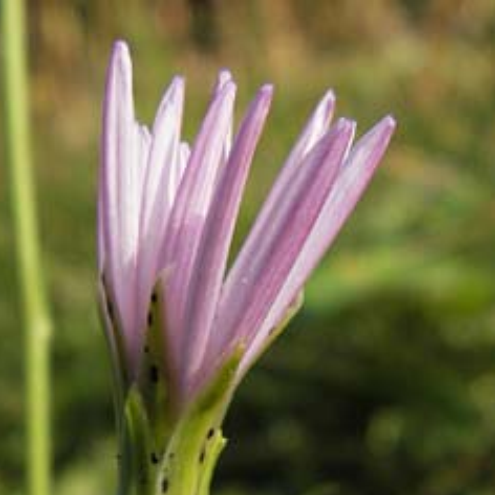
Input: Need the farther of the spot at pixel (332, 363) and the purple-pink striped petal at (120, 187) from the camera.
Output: The spot at pixel (332, 363).
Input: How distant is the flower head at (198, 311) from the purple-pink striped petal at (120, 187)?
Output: 10 millimetres.
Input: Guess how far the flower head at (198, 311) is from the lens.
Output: 152 millimetres.
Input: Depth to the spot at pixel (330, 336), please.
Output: 535 millimetres.
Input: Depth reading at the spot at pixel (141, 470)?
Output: 159 millimetres.
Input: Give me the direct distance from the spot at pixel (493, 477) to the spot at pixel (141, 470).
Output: 318 millimetres.
